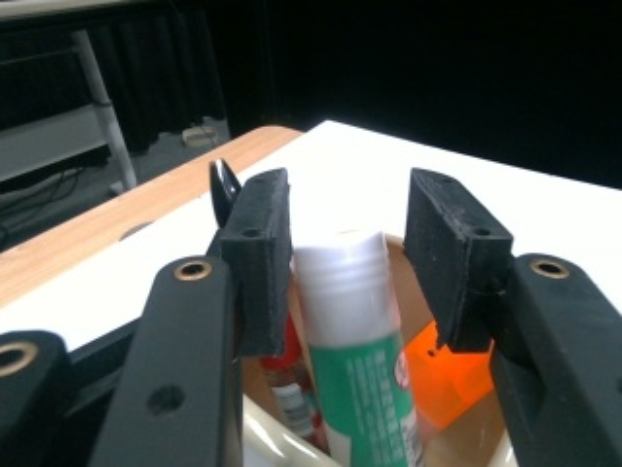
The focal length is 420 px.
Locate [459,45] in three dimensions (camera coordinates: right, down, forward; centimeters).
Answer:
(30.1, -37.9, 83.7)

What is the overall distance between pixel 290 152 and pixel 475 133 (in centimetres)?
59.7

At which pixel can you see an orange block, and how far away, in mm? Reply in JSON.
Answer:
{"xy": [440, 382], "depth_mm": 116}

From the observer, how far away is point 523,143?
83.5 centimetres

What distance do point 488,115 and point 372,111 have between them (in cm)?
28.7

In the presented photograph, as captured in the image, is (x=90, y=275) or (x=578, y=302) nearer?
(x=578, y=302)

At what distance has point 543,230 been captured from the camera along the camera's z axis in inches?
12.42

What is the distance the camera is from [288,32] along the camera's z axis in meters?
1.09

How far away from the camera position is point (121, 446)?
4.6 cm

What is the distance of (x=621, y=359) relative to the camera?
54mm

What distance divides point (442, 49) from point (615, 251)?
0.70 meters

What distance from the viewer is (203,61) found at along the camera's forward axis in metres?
2.11

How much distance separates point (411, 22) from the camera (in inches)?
34.74

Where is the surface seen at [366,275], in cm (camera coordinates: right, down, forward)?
(1.3, 0.9, 9.5)

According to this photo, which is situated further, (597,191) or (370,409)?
(597,191)

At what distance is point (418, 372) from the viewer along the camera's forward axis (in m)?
0.12

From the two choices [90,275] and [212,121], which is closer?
[90,275]

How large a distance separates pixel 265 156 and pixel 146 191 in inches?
5.03
